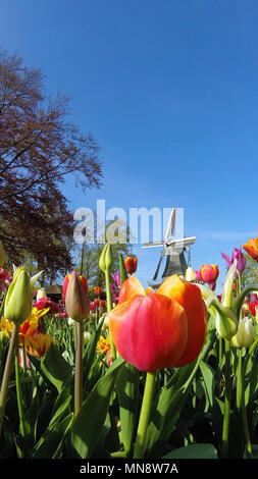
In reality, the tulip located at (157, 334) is 0.072 m wide.
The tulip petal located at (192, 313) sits 0.349 m from the camera.
